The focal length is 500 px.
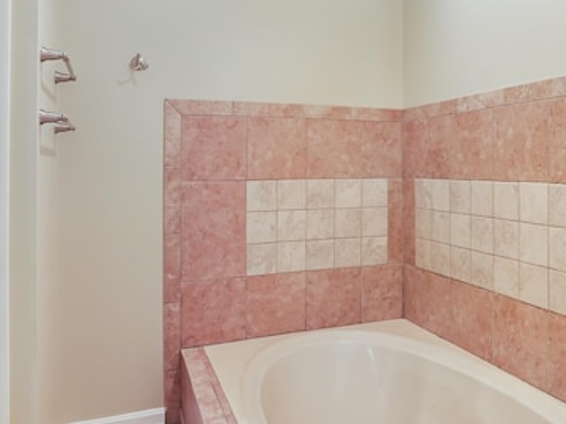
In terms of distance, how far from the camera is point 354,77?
101 inches

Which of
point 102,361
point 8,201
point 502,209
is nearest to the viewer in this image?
point 8,201

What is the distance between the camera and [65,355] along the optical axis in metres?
2.26

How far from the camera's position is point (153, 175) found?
234 cm

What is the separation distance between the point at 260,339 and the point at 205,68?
4.30ft

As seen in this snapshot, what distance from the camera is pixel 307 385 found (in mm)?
2175

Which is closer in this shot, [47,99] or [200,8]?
[47,99]

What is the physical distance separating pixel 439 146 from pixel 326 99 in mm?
622

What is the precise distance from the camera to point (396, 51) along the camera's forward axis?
2632 millimetres

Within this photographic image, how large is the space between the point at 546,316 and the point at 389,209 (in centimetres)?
109

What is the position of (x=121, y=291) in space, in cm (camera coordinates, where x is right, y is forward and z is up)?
(-71, 232, -36)

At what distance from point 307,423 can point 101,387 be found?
0.95 meters

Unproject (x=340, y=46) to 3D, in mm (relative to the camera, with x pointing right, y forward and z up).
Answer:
(302, 2555, 842)

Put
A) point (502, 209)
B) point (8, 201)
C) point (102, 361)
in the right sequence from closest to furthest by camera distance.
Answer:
point (8, 201)
point (502, 209)
point (102, 361)

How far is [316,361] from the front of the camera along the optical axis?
2249 millimetres

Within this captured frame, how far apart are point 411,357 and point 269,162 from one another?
113cm

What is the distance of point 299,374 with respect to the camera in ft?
7.20

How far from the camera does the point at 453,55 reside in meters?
2.20

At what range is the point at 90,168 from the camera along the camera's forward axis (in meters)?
2.27

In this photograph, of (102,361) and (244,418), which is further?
(102,361)

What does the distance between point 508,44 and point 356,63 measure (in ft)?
2.86

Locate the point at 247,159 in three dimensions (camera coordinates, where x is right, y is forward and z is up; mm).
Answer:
(-157, 2424, 248)
